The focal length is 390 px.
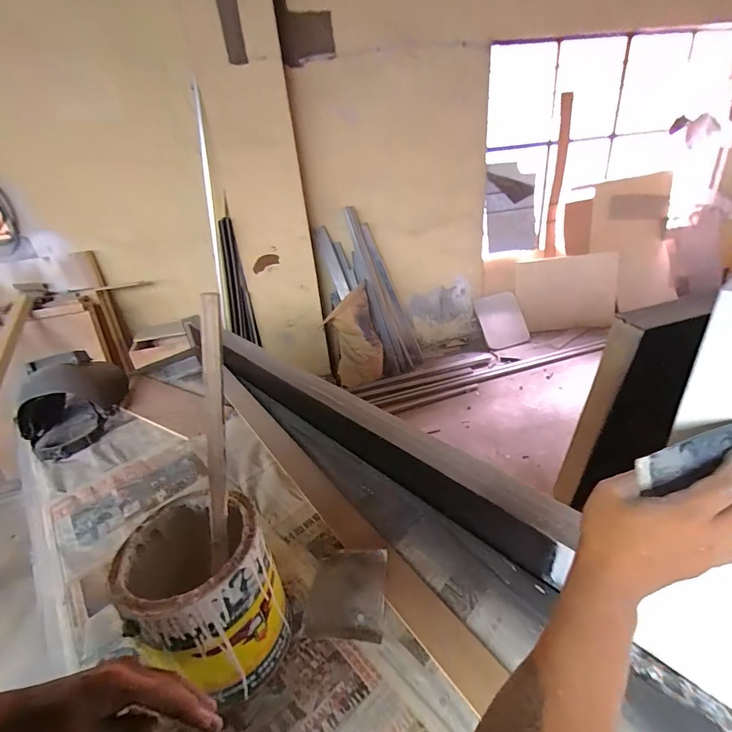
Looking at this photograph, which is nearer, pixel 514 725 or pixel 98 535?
pixel 514 725

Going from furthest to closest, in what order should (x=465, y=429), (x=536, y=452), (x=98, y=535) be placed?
(x=465, y=429) → (x=536, y=452) → (x=98, y=535)

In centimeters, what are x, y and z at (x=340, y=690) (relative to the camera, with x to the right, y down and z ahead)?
(-3.1, 39.6, 47.1)

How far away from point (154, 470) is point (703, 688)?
37.88 inches

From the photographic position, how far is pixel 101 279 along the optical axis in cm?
229.1

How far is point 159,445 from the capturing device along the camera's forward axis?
95.6cm

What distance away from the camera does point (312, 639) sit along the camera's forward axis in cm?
52.6

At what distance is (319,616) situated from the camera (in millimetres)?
552

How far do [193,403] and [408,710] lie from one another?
898 millimetres

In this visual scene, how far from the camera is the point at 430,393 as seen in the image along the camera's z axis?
2.482 metres

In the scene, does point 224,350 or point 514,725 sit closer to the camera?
point 514,725

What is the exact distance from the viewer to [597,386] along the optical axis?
1243 mm

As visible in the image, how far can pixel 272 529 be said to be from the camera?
0.696 metres

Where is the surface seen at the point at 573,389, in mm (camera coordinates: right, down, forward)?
(1254, 144, 2327)

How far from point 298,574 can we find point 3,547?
1.890 m

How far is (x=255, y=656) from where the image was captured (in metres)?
0.464

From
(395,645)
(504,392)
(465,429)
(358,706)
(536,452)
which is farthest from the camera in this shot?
(504,392)

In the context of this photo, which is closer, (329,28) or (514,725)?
(514,725)

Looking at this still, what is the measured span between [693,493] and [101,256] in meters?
2.734

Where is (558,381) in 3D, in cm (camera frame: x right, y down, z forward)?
(121.2, 9.9, 242.4)

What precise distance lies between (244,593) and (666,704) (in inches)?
19.08

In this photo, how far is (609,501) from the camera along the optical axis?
326mm

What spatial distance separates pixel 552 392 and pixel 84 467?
2319 mm
